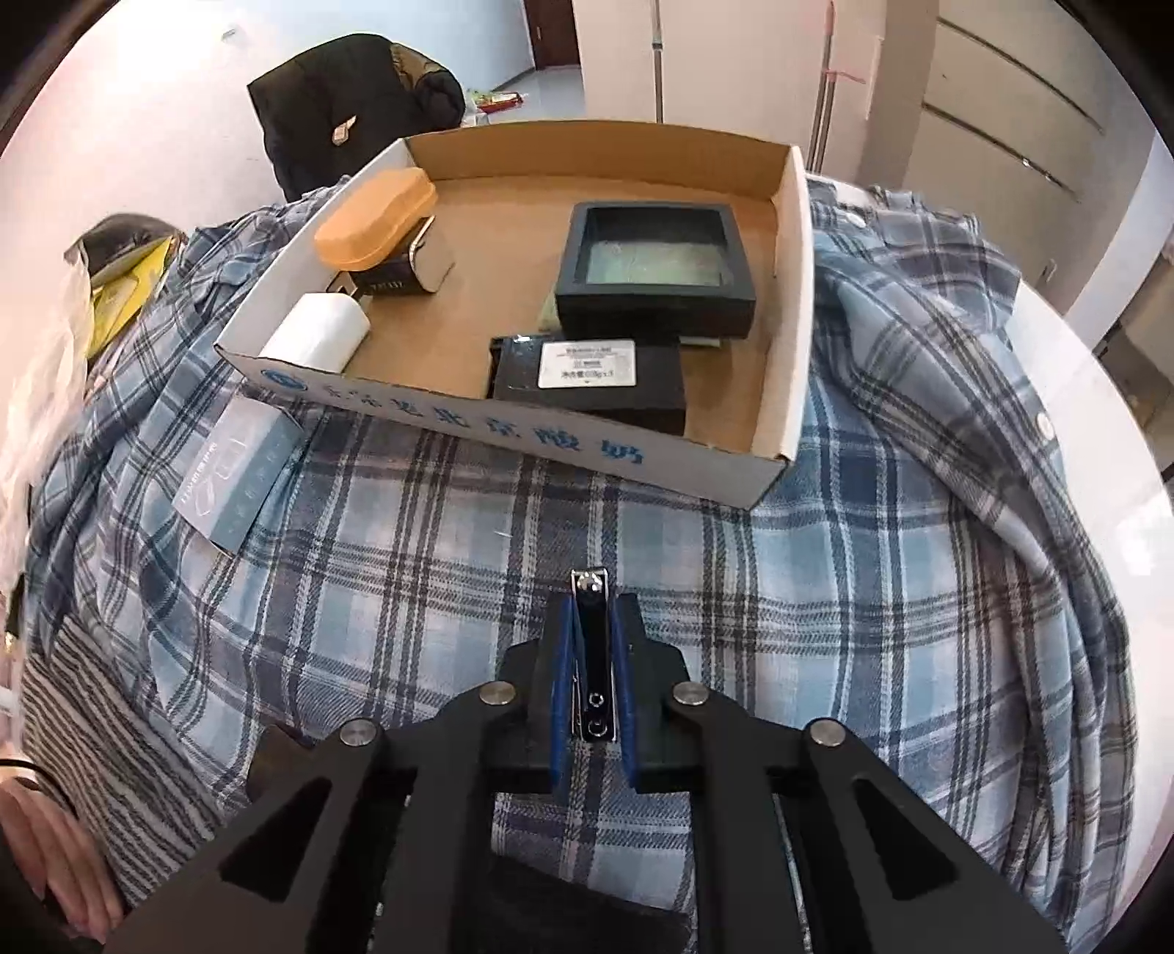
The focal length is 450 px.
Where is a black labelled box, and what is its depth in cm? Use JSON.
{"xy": [588, 374], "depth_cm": 14.3}
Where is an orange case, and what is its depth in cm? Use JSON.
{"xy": [375, 216], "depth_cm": 15.4}
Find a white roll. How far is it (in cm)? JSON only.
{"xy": [318, 329], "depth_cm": 16.0}
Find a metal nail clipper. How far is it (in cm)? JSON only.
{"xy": [591, 652], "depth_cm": 10.8}
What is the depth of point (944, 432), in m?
0.126
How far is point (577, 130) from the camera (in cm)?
18.9
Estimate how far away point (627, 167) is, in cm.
20.3
